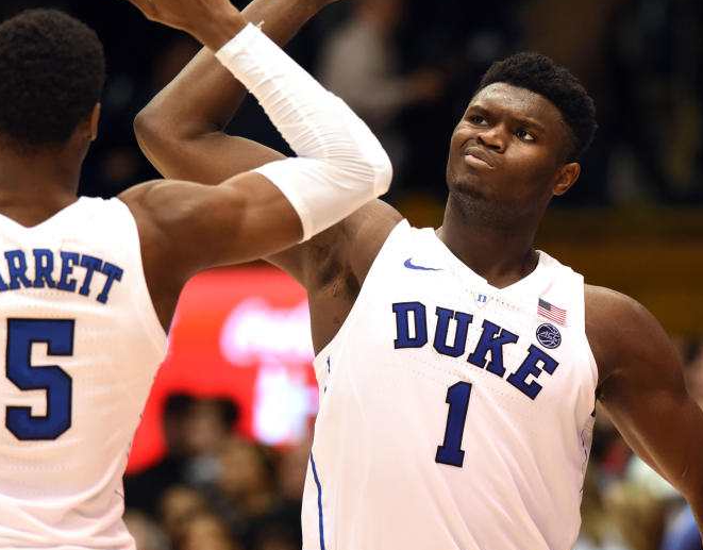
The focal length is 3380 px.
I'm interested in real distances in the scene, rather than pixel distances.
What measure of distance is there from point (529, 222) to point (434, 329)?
497mm

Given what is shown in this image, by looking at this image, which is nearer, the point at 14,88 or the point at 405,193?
the point at 14,88

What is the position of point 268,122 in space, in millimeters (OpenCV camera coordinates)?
(-564, -1034, 22990)

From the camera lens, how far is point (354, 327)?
9.26 m

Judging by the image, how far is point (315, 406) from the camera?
23210 millimetres

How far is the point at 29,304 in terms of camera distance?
7688 millimetres

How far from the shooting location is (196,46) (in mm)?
23983

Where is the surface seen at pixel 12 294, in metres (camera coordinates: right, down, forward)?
(-0.77, 0.04, 7.68)

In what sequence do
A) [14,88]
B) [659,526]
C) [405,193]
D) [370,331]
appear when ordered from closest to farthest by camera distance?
[14,88] < [370,331] < [659,526] < [405,193]

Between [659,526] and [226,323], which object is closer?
[659,526]

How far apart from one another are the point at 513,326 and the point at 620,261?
13.2 meters

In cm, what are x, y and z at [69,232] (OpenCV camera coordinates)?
(-65, -10, 783)

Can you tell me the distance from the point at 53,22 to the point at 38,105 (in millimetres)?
214

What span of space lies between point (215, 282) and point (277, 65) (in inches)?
605

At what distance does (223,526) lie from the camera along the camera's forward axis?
18929 mm

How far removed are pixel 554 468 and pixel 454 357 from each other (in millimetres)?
405

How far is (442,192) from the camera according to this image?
22688mm

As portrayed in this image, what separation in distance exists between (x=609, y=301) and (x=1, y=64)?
233 centimetres

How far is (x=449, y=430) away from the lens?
9.02 meters

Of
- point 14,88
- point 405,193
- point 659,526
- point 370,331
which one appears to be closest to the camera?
point 14,88

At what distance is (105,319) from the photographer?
308 inches

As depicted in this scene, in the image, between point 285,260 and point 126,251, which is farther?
point 285,260

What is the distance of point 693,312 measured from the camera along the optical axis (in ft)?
72.3
